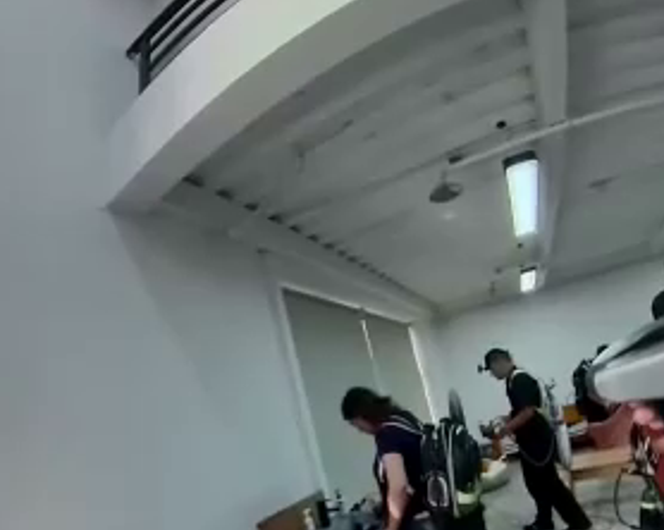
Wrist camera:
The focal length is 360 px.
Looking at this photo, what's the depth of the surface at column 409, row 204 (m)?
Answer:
about 2.81 m
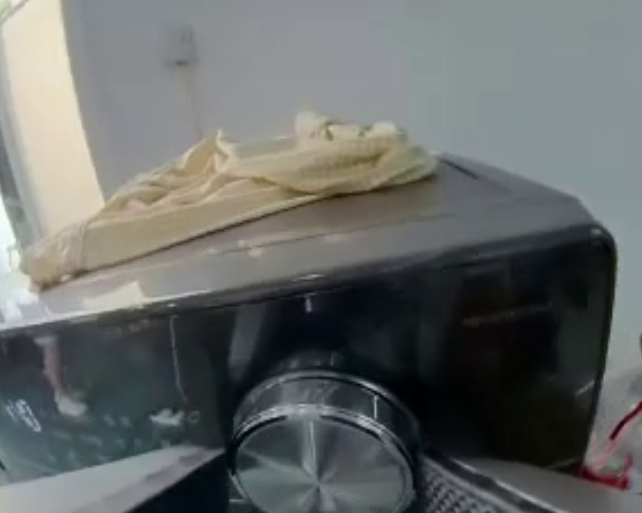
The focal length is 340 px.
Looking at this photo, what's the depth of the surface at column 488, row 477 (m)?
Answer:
about 0.07 m
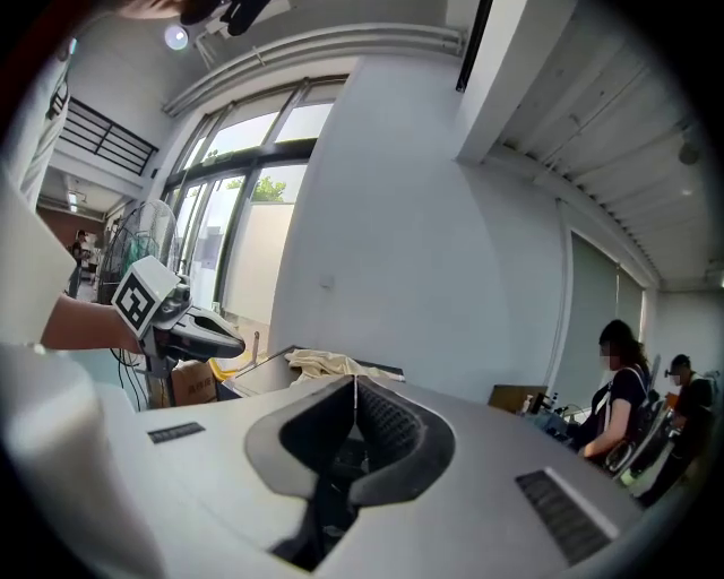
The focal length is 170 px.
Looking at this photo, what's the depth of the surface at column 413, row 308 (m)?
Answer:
about 1.04 m
